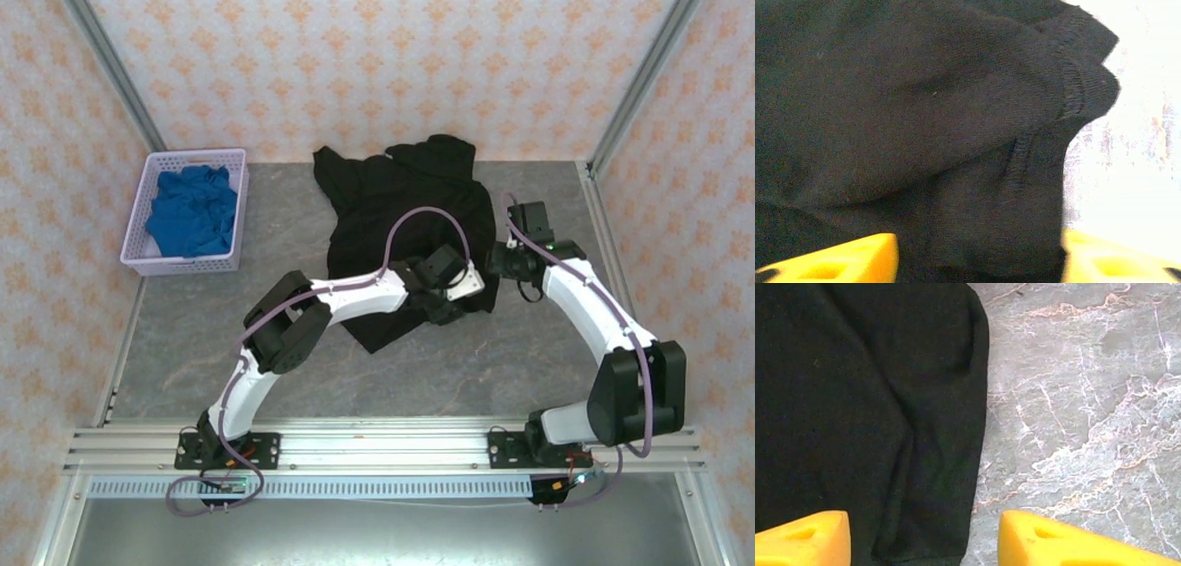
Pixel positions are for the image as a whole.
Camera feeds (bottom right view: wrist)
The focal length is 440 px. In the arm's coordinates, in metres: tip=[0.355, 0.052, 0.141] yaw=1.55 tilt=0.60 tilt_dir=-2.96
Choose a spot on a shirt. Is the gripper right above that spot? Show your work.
Shirt: pixel (785, 303)
Going straight down, the gripper lands at: (957, 473)
Gap right in the picture ≈ -0.088 m
Gap up in the picture ≈ 0.085 m
Picture right, in the arm's axes = (cos(yaw), sin(yaw)) = (cos(1.55), sin(1.55)) = (0.021, 1.000)
Picture up, in the arm's axes = (-sin(yaw), cos(yaw)) = (-1.000, 0.021)
Move = gap right × picture right + gap up × picture up = -0.088 × (0.021, 1.000) + 0.085 × (-1.000, 0.021) = (-0.087, -0.086) m
Target = tip + move = (0.355, 0.052) + (-0.087, -0.086) = (0.268, -0.034) m
Length of the move = √((-0.087)² + (-0.086)²) = 0.122 m
Lined up (within 0.02 m)? 0.122 ≥ 0.02, so no
